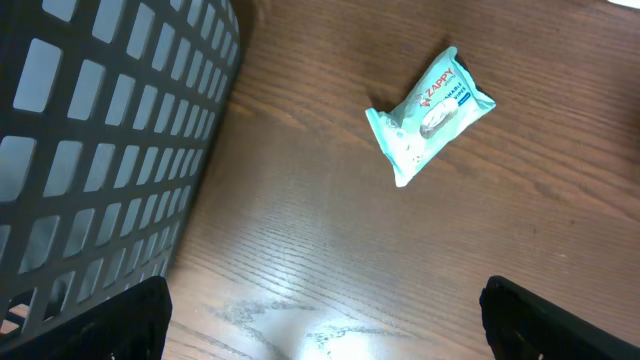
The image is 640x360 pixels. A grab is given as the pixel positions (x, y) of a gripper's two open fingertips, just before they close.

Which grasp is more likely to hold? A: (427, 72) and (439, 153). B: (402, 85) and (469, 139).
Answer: B

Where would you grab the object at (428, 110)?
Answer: [[397, 89], [453, 151]]

